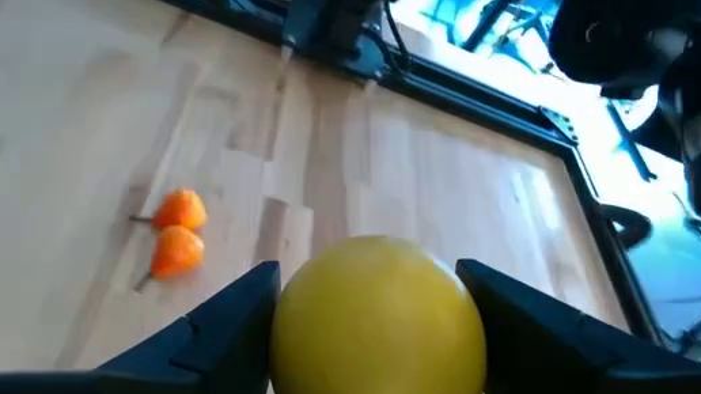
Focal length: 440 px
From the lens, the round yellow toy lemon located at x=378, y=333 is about 75 mm away.
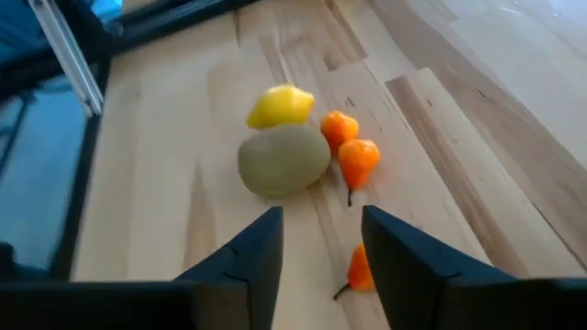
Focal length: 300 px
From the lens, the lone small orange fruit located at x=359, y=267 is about 187 mm away.
